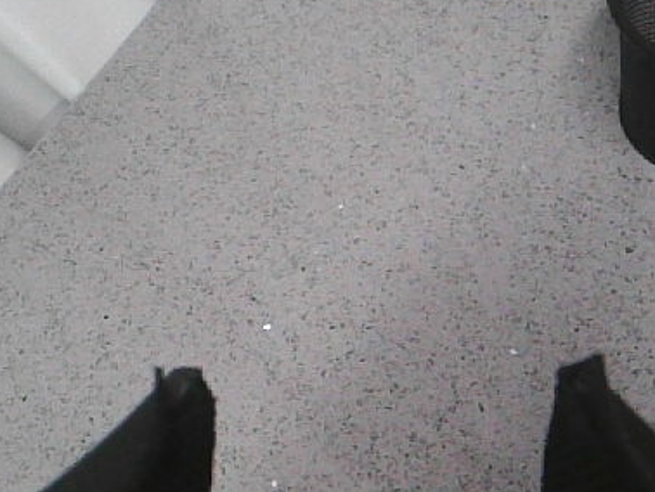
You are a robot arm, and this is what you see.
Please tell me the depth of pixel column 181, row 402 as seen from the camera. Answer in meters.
0.10

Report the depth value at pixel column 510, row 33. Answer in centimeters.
45

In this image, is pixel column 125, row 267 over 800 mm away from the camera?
No.

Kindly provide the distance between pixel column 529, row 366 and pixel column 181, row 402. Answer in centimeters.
30

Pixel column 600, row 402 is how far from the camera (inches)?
4

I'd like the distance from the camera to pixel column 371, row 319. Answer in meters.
0.41

